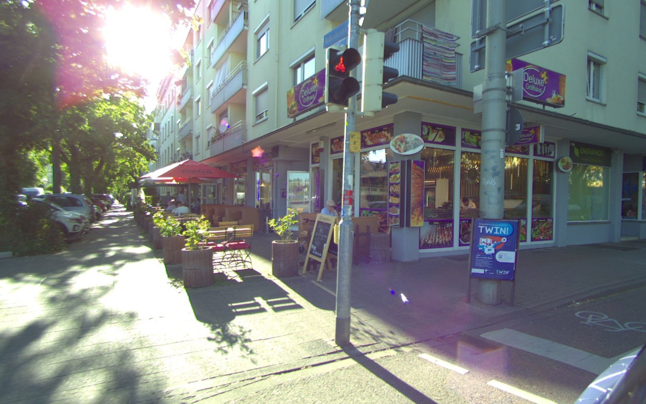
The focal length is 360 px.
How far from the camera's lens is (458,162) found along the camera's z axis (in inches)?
354

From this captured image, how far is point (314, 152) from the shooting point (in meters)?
11.8

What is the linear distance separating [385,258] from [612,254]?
631 centimetres

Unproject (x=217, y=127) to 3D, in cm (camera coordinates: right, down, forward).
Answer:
(-663, -447, 2253)

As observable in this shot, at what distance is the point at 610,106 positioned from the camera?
12384mm

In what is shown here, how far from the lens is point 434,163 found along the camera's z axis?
1535cm

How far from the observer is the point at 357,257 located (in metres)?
7.66

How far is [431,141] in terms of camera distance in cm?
852

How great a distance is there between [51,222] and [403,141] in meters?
9.62

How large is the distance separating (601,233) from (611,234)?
30.2 inches

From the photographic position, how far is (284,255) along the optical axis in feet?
21.6

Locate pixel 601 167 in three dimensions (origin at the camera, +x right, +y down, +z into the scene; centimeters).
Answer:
(991, -119, 1344)

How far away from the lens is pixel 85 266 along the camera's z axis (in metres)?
7.52

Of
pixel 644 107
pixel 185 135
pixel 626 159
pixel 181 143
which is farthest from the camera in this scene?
pixel 181 143

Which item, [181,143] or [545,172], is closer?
[545,172]

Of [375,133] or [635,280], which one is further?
[375,133]

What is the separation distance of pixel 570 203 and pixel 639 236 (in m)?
3.89

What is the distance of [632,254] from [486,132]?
734 cm

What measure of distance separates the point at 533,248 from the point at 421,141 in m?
5.03

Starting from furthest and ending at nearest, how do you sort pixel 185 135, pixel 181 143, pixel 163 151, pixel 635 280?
1. pixel 163 151
2. pixel 181 143
3. pixel 185 135
4. pixel 635 280

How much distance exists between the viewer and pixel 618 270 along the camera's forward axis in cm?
765

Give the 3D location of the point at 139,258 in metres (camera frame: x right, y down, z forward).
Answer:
(-4.47, 1.31, 8.69)

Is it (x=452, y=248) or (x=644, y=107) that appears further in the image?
(x=644, y=107)
